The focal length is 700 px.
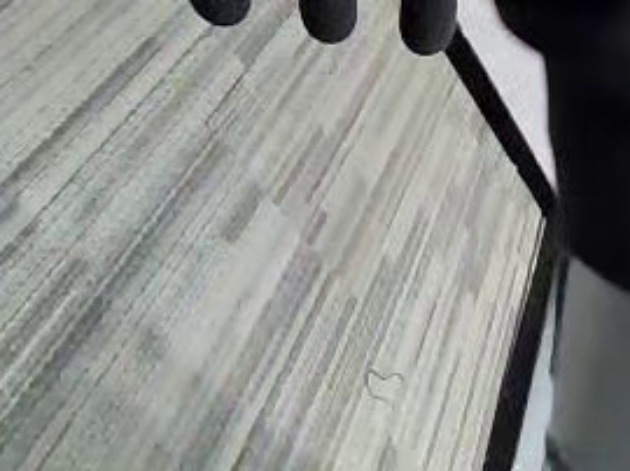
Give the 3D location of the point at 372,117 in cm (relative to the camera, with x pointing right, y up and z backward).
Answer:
(7.9, 16.1, -94.7)

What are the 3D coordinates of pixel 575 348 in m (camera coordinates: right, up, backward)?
(0.033, -0.014, -0.086)

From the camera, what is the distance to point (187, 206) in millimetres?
697

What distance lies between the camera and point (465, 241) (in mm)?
1071

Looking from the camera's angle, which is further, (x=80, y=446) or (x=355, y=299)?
(x=355, y=299)

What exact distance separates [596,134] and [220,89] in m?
0.72

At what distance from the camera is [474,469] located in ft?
3.18

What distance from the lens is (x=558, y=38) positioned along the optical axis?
0.06 m

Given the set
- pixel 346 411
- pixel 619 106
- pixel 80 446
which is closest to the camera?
pixel 619 106

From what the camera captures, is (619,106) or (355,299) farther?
(355,299)

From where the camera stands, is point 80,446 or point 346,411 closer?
point 80,446

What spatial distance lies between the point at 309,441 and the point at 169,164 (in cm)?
32.1

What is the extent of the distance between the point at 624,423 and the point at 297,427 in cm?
68.6

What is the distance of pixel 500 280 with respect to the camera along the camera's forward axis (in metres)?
1.13

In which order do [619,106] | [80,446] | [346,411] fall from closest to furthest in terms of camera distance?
1. [619,106]
2. [80,446]
3. [346,411]

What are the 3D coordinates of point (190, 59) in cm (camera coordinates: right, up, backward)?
(-12.6, 18.1, -73.4)

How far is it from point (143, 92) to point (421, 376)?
0.50m

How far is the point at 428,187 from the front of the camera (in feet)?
3.33

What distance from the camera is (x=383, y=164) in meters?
0.95

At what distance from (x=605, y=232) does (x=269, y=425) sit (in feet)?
2.23

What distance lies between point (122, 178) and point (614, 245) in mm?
616

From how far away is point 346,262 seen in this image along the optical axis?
850 mm

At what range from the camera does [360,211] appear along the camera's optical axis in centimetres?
88.8
